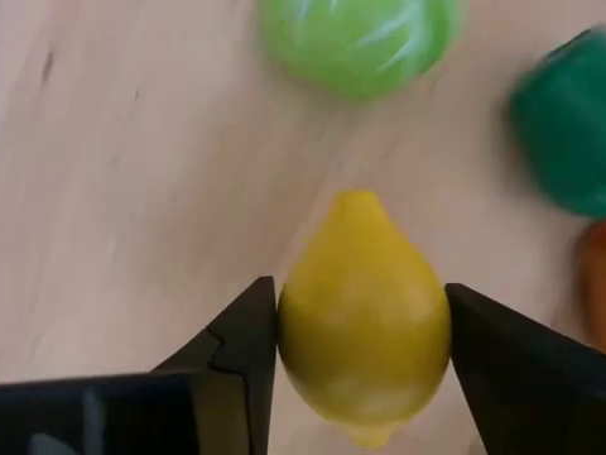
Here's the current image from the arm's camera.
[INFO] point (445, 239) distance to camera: 15 cm
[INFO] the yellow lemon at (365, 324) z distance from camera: 9 cm
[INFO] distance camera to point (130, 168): 13 cm
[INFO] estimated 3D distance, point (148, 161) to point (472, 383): 11 cm
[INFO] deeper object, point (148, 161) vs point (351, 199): point (148, 161)
